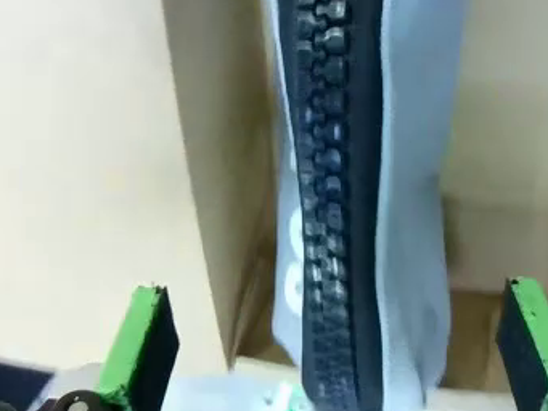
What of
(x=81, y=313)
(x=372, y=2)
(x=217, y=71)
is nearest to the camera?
(x=372, y=2)

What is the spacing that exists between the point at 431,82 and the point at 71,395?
135mm

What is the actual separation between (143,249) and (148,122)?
0.190ft

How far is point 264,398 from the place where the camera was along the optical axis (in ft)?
1.632

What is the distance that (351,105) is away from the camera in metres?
0.151

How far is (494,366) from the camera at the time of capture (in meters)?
0.254

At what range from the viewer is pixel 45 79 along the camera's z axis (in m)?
0.201

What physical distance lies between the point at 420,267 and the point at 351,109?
0.074 meters

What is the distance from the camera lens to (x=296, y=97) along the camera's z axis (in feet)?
0.511

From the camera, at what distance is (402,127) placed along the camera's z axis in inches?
6.46

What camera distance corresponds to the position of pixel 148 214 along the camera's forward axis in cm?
22.6

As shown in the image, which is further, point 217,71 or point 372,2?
point 217,71

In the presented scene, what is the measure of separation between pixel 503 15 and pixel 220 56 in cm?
12.0

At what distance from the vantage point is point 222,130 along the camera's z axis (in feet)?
0.782

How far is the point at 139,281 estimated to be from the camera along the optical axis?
0.246m

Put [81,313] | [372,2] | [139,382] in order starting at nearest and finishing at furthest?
[139,382] < [372,2] < [81,313]

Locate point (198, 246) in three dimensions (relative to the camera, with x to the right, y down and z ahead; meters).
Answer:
(-0.030, 0.017, 0.232)

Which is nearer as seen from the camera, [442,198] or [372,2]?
[372,2]

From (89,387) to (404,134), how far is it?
0.109m

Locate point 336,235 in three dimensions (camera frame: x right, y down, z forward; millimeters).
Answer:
(18, 9, 166)

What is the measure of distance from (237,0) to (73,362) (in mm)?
191

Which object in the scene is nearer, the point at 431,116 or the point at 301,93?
the point at 301,93

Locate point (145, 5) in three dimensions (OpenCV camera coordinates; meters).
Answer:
(-0.043, -0.064, 0.180)
